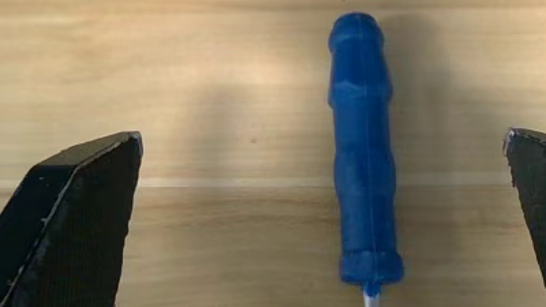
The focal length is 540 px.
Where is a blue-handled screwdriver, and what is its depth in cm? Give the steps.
Location: (365, 160)
Opposite edges: (340, 221), (394, 218)
Size in pixels = √((394 - 340)² + (221 - 218)²) = 54 px
Real size ≈ 1.5 cm
Distance from the camera = focal length × real size / size in pixels = 540 × 1.5 / 54 = 15.0 cm
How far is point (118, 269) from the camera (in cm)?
8.6
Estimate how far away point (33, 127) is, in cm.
18.7
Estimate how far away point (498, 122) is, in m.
0.178
